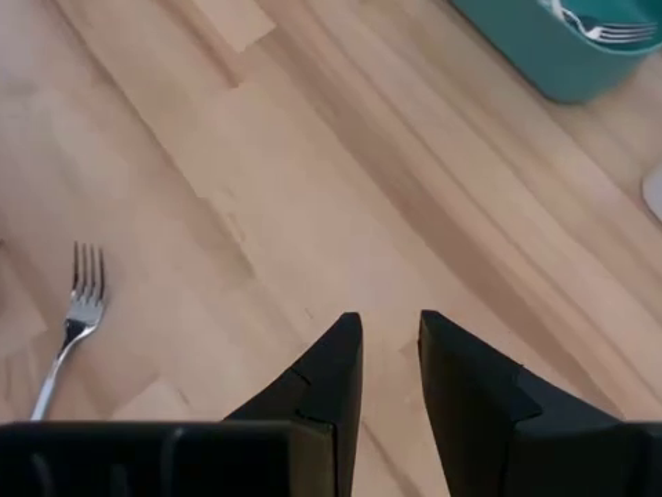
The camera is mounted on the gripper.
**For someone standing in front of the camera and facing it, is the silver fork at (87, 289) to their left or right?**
right

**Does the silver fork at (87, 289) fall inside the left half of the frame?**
yes

